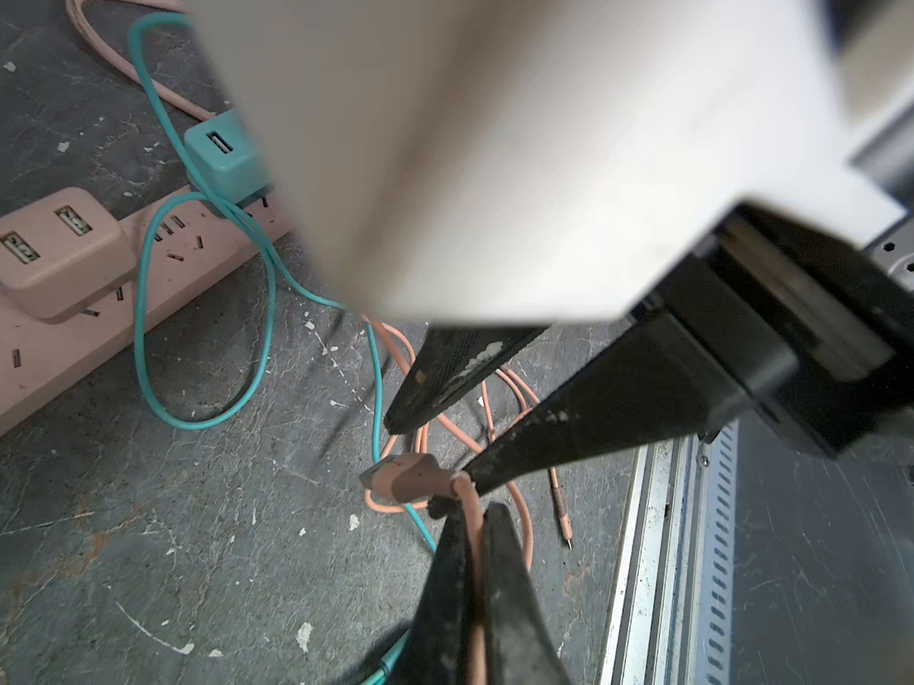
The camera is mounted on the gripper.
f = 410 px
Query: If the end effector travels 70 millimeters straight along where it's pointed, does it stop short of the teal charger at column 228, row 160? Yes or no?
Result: Yes.
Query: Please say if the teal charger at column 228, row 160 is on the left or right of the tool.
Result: left
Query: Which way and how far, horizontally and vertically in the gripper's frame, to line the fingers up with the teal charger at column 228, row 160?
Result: Left by 121 millimeters; up by 55 millimeters.
